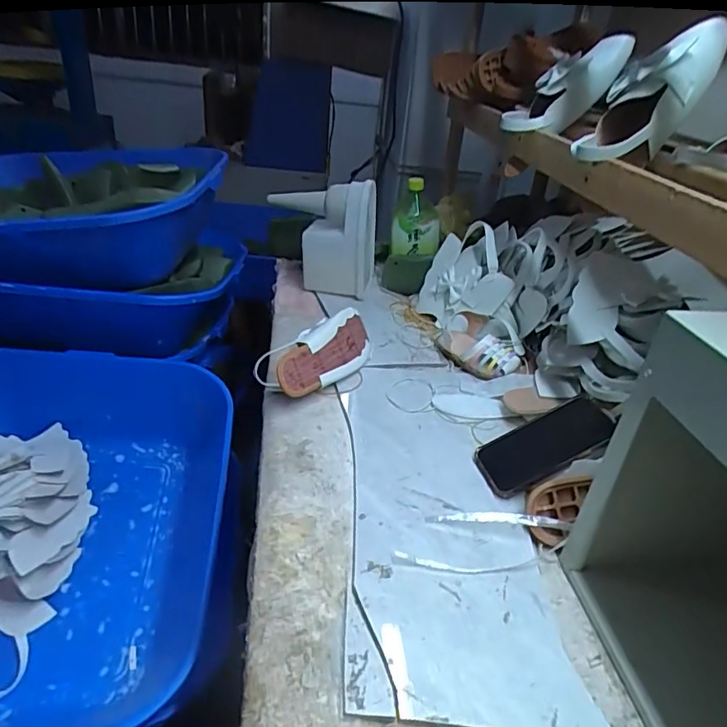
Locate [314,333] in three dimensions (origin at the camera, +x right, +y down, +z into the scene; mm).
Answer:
(-65, -40, 689)

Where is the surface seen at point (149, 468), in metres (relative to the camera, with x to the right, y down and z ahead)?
(-0.393, 0.192, 0.955)

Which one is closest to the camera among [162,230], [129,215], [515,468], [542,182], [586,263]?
[515,468]

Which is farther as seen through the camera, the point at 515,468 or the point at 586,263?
the point at 586,263

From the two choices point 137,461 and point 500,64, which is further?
point 137,461

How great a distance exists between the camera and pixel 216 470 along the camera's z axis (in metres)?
0.959

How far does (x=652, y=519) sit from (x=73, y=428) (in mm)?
920

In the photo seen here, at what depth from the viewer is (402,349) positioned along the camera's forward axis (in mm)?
799

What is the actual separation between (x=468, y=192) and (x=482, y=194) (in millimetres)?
32

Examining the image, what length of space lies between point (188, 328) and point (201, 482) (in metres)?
0.323

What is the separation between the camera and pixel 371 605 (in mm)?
449

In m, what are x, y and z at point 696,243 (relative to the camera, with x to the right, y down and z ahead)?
(0.265, -0.096, 0.414)

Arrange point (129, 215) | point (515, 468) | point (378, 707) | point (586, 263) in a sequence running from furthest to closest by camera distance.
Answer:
point (129, 215)
point (586, 263)
point (515, 468)
point (378, 707)

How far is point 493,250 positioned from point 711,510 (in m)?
0.464

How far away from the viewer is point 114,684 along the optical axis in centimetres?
69.9

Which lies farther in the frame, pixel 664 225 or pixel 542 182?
pixel 542 182

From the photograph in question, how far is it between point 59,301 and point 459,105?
748 mm

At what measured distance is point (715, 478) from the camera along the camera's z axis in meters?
0.428

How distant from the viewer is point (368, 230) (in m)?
0.849

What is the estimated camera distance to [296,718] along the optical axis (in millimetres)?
372

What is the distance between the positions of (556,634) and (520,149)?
586 millimetres

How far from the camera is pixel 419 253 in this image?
967 mm

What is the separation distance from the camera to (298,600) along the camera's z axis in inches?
17.68
